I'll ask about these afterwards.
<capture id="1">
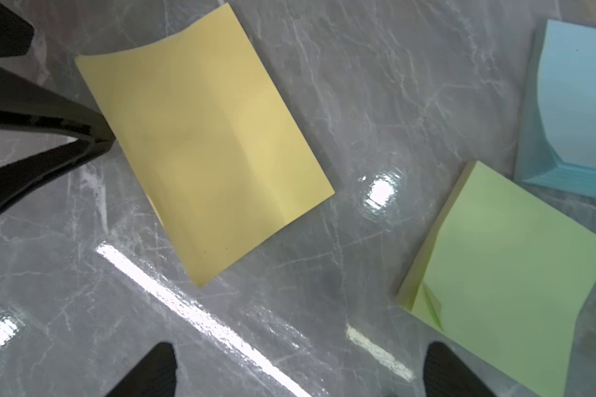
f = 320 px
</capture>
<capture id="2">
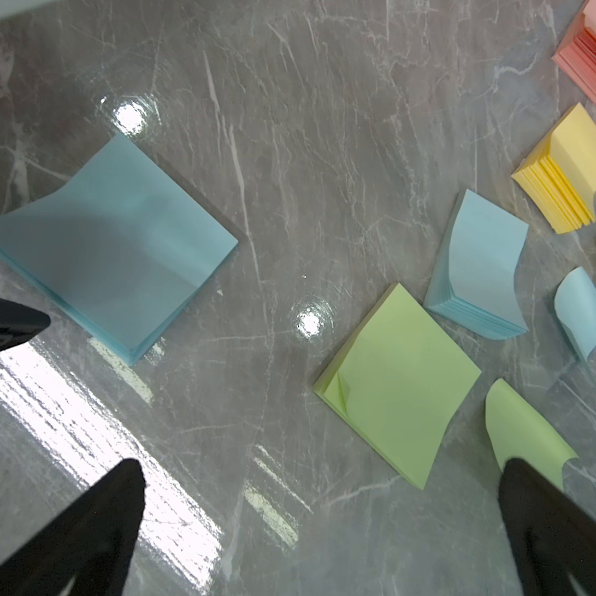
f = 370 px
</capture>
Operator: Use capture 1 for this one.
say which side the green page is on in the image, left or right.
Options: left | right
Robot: right
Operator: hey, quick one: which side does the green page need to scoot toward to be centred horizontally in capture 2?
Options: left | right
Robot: left
